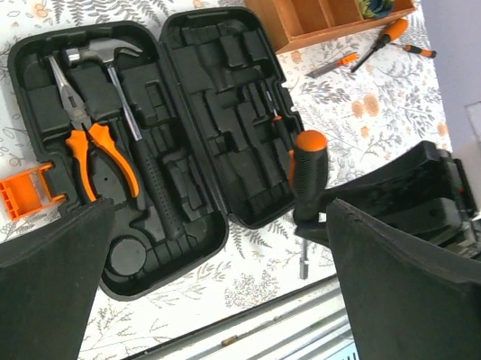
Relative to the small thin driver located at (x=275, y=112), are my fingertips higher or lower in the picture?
lower

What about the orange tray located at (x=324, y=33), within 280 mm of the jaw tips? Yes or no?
no

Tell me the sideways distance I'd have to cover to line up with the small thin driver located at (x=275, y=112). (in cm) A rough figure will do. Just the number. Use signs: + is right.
+6

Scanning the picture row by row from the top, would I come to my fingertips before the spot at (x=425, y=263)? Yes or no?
yes

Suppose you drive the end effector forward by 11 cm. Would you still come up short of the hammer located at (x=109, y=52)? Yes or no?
yes

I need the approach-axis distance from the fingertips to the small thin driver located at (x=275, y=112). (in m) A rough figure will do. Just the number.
0.25

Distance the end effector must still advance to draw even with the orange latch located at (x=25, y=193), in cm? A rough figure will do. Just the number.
9

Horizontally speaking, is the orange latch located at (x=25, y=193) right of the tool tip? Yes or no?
no

